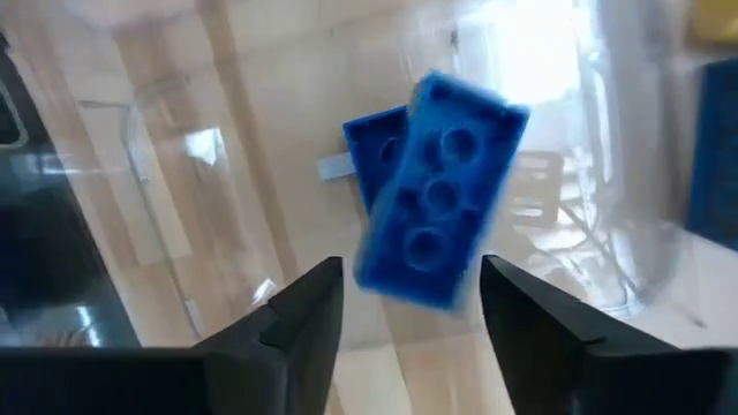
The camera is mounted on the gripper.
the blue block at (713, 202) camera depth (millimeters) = 130
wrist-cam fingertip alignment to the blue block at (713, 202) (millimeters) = 109 right, then 12 up
